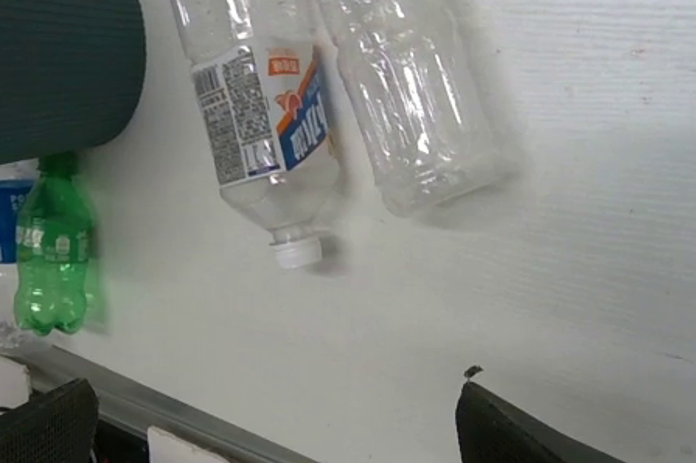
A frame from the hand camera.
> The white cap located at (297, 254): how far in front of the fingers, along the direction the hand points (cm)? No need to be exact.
Roughly 19 cm.
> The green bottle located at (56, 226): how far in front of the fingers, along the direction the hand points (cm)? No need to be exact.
Roughly 31 cm.
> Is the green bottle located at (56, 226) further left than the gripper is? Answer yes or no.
Yes.
